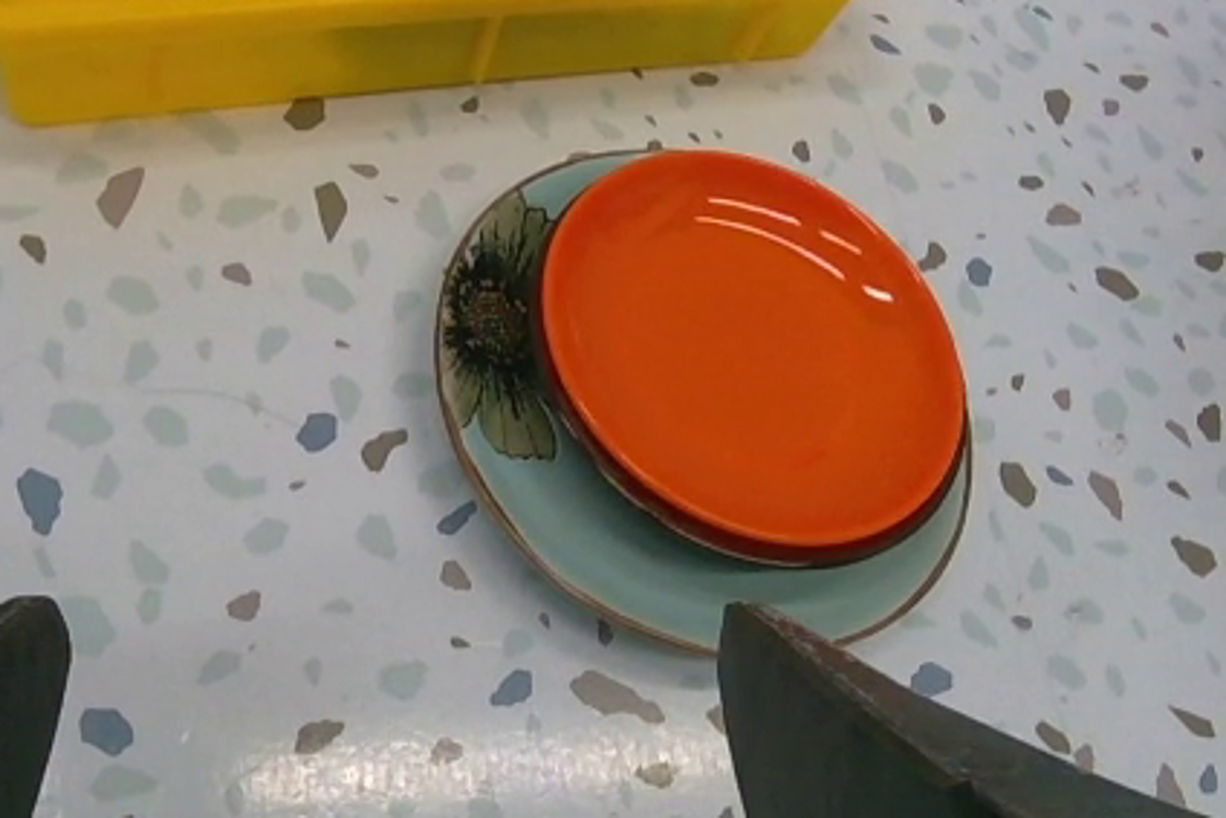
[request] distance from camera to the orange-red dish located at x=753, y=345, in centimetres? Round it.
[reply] 39 cm
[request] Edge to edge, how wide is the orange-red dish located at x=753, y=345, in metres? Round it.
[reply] 0.15 m
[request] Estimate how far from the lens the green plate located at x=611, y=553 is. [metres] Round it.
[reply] 0.35 m
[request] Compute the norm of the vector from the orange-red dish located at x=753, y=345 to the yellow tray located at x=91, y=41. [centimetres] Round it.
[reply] 24 cm
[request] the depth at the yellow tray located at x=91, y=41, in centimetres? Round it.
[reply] 35 cm
